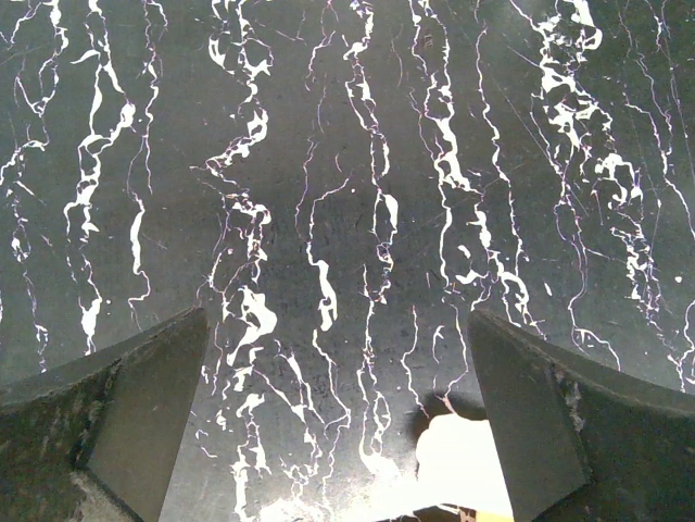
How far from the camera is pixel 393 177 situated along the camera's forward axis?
33.5cm

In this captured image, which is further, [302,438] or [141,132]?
[141,132]

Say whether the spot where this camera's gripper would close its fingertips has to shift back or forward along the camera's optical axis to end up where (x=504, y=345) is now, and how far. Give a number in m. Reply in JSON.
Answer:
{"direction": "back", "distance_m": 0.033}

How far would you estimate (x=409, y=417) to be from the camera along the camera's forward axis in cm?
30.9

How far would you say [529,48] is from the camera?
35.3 cm

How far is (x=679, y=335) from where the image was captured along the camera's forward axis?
1.045 ft

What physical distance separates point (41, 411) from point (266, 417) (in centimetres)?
25.6

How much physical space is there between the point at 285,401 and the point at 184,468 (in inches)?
3.37

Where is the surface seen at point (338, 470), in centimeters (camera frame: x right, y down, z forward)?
(-0.1, 14.7, 30.4)

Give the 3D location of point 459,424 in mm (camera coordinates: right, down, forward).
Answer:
(82, 108, 287)

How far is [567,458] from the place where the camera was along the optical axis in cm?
8.5

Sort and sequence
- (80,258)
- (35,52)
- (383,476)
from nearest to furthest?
(383,476) → (80,258) → (35,52)

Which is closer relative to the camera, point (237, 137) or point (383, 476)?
point (383, 476)

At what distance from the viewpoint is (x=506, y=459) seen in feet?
0.380

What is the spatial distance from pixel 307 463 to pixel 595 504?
0.258 metres

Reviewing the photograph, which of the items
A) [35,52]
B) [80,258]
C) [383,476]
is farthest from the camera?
[35,52]

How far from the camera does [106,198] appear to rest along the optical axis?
0.332m

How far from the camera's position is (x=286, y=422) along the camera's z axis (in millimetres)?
308

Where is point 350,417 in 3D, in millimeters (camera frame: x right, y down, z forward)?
(8, 110, 309)

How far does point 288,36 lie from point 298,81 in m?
0.042

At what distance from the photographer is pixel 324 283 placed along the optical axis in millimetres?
323

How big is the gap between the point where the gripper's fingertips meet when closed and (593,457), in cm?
8.8

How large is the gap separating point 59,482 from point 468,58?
38.1 cm

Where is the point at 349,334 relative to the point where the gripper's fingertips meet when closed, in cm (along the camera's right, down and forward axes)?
(0.8, 3.3, 16.8)

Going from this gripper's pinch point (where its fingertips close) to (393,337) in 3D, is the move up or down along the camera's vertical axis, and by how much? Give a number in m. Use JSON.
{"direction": "down", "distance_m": 0.035}

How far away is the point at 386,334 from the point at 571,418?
236mm
